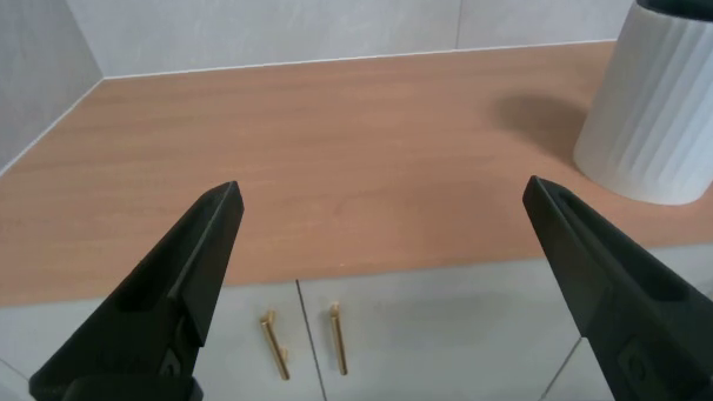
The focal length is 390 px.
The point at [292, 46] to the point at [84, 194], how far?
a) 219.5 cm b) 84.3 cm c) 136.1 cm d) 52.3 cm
d
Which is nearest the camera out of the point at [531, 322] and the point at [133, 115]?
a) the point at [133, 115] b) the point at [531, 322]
b
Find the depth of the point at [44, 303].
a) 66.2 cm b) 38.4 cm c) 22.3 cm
b
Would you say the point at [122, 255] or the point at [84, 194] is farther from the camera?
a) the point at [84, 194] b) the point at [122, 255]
a
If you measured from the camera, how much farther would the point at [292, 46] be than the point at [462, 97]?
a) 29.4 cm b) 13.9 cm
b
